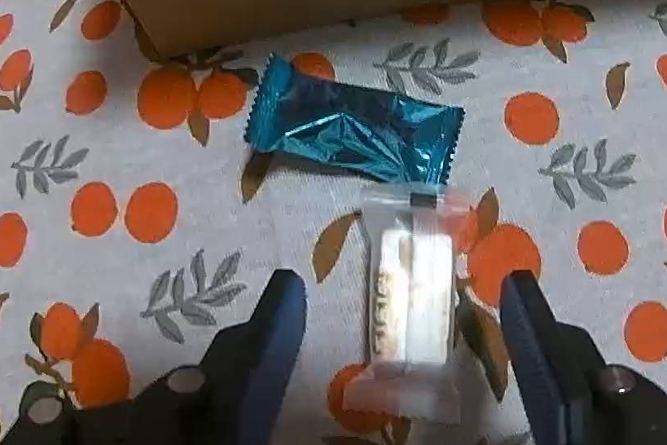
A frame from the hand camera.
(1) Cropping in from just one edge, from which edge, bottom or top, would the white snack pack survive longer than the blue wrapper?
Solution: top
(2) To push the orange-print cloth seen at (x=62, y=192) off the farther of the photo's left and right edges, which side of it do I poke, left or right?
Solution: left
